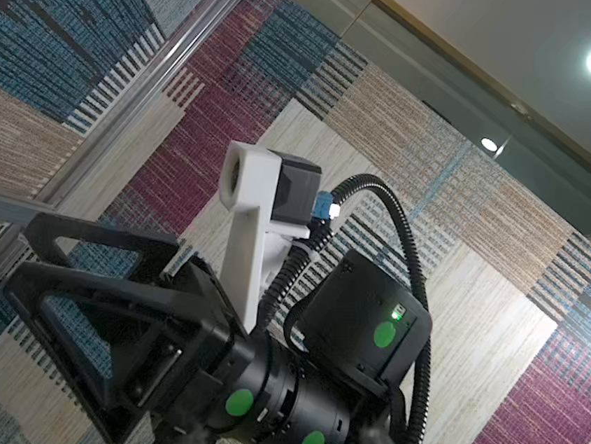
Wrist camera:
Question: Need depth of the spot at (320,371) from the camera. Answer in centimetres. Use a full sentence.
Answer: The spot at (320,371) sits 29.6 centimetres from the camera.

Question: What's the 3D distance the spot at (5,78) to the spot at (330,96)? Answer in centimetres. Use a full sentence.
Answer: The 3D distance between the spot at (5,78) and the spot at (330,96) comes to 49.4 centimetres.

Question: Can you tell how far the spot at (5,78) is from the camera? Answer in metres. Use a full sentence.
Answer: The camera sees the spot at (5,78) at a depth of 0.574 metres.

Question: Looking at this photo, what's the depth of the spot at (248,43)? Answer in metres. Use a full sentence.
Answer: Measured from the camera, the spot at (248,43) is 0.844 metres away.

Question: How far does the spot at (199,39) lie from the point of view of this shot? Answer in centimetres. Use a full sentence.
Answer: The spot at (199,39) sits 84.3 centimetres from the camera.

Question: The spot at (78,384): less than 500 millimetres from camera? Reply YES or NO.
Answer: YES.

